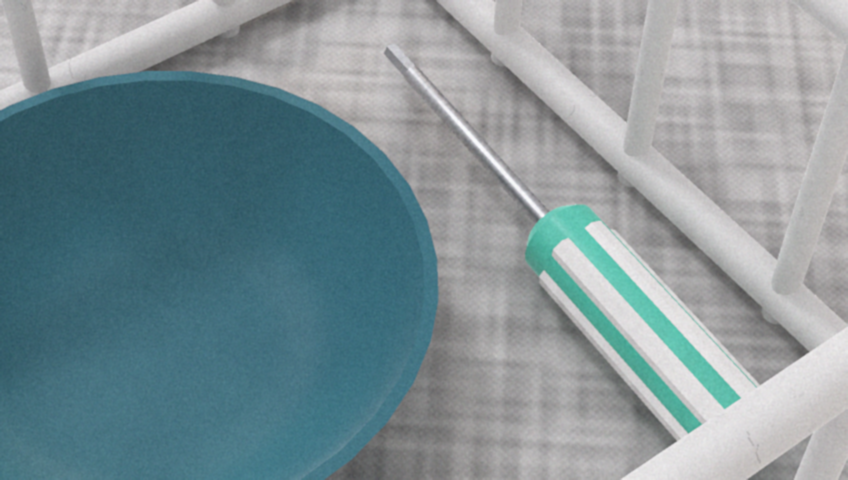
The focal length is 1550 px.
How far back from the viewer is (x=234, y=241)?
14.24 inches

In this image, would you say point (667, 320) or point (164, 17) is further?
point (164, 17)

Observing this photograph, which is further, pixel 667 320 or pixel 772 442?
pixel 667 320

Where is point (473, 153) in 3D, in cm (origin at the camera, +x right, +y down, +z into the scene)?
(1.2, -2.1, 37.2)

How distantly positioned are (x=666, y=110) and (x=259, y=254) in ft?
0.371

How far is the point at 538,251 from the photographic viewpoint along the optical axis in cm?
34.9

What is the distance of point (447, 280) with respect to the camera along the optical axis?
1.186 ft

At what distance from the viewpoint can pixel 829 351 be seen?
23.6cm

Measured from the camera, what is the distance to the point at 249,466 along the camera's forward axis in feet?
1.055

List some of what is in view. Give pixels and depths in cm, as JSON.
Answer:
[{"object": "screwdriver", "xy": [610, 292], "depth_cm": 33.6}]

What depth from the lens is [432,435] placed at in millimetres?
335

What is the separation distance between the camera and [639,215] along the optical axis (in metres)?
0.375

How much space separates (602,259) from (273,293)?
0.246 feet

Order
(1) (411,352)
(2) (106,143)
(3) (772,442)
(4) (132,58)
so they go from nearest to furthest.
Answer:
(3) (772,442), (1) (411,352), (2) (106,143), (4) (132,58)

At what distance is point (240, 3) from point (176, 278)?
0.086 metres

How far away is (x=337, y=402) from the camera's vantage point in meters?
0.327

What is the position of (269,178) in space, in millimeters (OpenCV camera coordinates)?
(-36, -14, 362)

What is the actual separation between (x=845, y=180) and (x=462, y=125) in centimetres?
9.6
